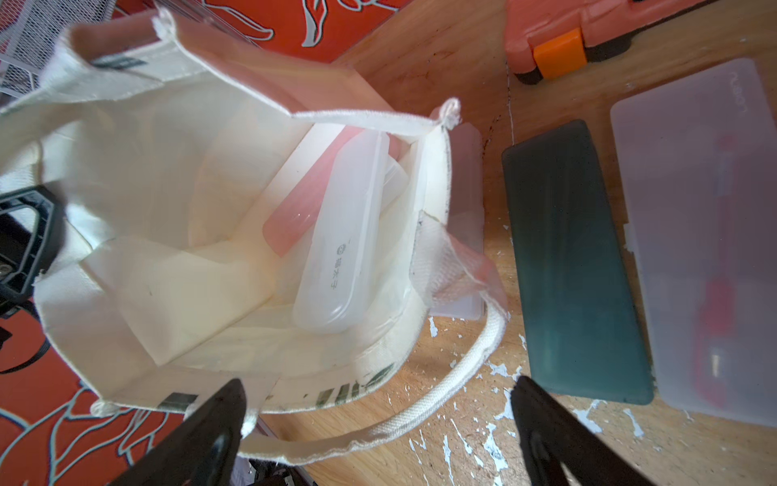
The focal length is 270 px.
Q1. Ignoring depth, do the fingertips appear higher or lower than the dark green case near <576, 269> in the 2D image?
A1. lower

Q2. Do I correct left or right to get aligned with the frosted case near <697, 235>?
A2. right

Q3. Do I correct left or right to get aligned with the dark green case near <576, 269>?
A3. right

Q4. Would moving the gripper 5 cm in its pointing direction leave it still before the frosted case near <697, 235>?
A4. yes

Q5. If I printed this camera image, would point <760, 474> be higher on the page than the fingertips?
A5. no

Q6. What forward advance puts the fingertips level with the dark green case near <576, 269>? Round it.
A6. approximately 11 cm

